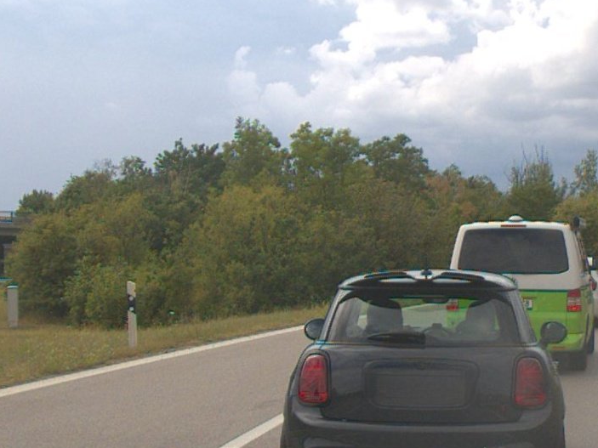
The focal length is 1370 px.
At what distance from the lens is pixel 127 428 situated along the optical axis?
1232 cm

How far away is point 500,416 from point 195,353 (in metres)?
14.1

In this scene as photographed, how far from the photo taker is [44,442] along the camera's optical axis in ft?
37.0

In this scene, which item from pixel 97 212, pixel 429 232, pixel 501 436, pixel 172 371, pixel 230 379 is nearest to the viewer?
pixel 501 436

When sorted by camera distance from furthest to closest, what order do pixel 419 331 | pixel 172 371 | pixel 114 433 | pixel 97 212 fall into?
pixel 97 212 → pixel 172 371 → pixel 114 433 → pixel 419 331

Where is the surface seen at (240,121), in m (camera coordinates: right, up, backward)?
(-2.66, 4.44, -62.89)

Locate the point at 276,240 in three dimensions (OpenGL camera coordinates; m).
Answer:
(-0.76, -0.53, -47.82)

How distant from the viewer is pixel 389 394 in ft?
26.0

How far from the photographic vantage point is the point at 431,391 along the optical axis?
25.6ft

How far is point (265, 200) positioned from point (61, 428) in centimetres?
4158

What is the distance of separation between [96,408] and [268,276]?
32.2 metres

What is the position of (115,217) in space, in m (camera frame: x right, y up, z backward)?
(-7.51, 0.24, -56.89)

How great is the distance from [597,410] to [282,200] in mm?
40212

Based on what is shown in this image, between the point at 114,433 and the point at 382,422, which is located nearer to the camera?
the point at 382,422

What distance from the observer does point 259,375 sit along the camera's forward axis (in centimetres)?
1776

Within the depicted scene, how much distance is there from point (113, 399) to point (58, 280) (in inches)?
1397

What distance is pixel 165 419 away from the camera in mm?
12939

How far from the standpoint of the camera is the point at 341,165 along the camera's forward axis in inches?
2526

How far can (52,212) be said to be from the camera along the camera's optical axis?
5616 cm

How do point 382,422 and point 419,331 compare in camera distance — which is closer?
point 382,422

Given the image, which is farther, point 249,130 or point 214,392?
point 249,130

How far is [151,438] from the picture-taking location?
11.7 metres

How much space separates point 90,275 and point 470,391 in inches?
1489
